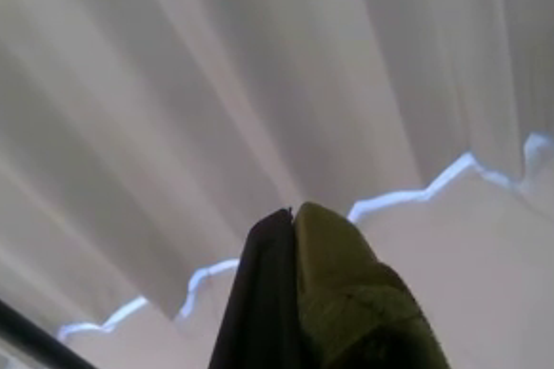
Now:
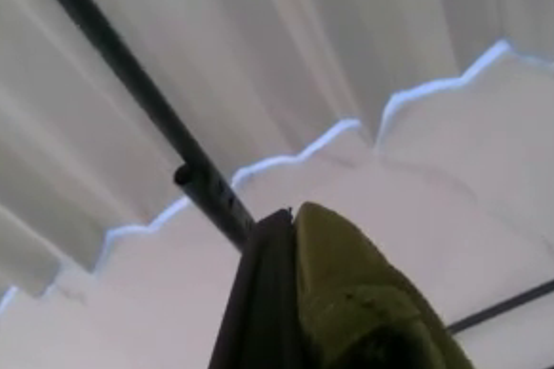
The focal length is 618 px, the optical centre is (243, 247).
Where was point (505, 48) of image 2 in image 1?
[470, 163]
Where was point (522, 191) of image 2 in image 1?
[484, 322]
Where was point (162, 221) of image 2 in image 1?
[117, 321]
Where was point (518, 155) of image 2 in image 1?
[481, 281]
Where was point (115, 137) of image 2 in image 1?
[65, 246]
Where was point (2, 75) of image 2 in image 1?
out of view
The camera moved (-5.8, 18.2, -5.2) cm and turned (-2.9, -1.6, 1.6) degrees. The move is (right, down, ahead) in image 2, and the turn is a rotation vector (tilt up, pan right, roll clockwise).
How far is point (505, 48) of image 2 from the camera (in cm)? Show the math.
In image 1: (470, 163)
Lens distortion: small
Without the rotation = (470, 163) rotated by (2.9, 1.6, -1.6) degrees = (489, 123)
Disparity in y = 123 − 48 = 75 px
Pixels from centre = 123 − 247 = -124 px
Depth = (focal length × move down − pixels from centre × move ahead) / disparity = (618 × 18.2 − (-124) × (-5.2)) / 75 = (11247.6 − 644.8) / 75 = 10602.8 / 75 = 141.4 cm
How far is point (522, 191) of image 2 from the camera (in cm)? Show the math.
In image 1: (484, 322)
Lens distortion: small
Without the rotation = (484, 322) rotated by (2.9, 1.6, -1.6) degrees = (505, 284)
Disparity in y = 284 − 191 = 93 px
Pixels from centre = 284 − 247 = 37 px
Depth = (focal length × move down − pixels from centre × move ahead) / disparity = (618 × 18.2 − 37 × (-5.2)) / 93 = (11247.6 − (-192.4)) / 93 = 11440 / 93 = 123.0 cm
